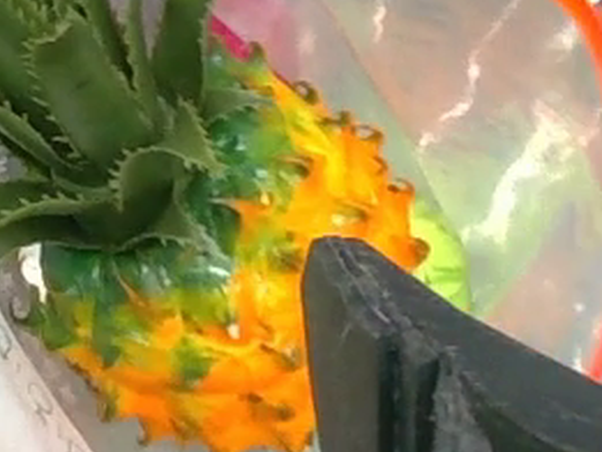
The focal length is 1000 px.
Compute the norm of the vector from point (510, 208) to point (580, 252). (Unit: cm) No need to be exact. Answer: about 3 centimeters
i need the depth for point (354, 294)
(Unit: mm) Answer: about 120 millimeters
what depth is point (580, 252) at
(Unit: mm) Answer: about 415 millimeters
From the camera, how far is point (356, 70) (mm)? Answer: about 412 millimeters
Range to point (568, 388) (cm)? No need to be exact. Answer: about 9 centimeters
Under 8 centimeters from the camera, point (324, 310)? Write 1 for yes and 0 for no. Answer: 0
